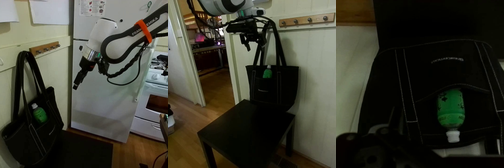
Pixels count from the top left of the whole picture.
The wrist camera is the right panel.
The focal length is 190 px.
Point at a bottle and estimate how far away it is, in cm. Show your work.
Pixel: (451, 108)
Edge pixels: (450, 89), (451, 142)
Span in pixels = sqrt((451 - 450)**2 + (142 - 89)**2) = 53 px
Actual span ~ 12.3 cm
Distance from the camera = focal length * actual span / span in pixels = 190 * 12.3 / 53 = 44.1 cm
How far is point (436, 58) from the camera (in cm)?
49.9
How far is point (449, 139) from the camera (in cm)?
43.7
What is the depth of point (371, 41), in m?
0.95
